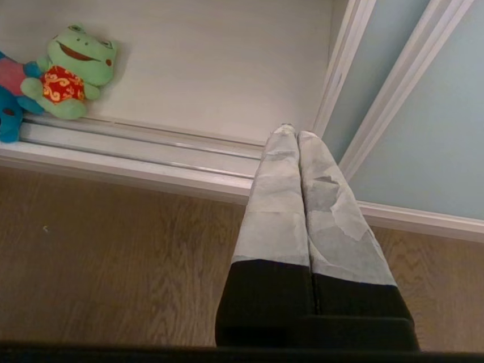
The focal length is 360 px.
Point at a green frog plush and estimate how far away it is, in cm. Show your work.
Pixel: (68, 72)
Opposite edges: (42, 107), (94, 37)
Span in the image = sqrt((94 - 42)**2 + (107 - 37)**2) = 87 px
Actual span ~ 17.1 cm
Depth = focal length * actual span / span in the image = 360 * 17.1 / 87 = 70.8 cm
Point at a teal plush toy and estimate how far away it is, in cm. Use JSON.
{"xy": [0, 105], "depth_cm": 67.8}
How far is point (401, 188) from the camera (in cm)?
61.1
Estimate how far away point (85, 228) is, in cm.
74.0
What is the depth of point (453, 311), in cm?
73.0
